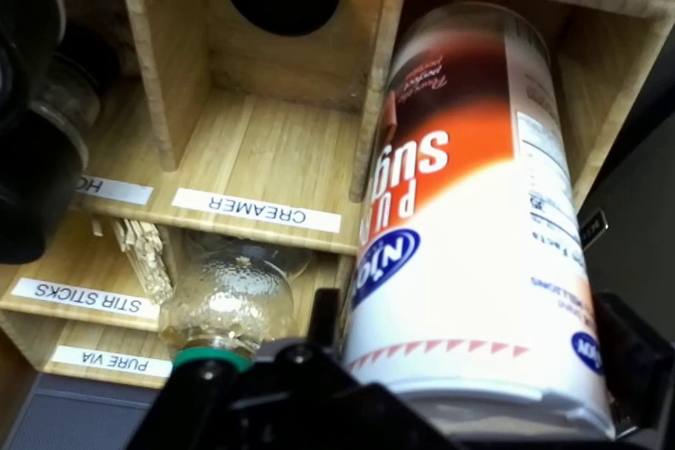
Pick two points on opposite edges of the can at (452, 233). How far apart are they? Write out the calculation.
Actual size ≈ 7.1 cm
Endpoints: (359, 250), (574, 213)
Size in the image = √((574 − 359)² + (250 − 213)²) = 218 px
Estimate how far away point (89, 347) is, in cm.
37.6
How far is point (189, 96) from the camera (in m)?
0.28
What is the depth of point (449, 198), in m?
0.16
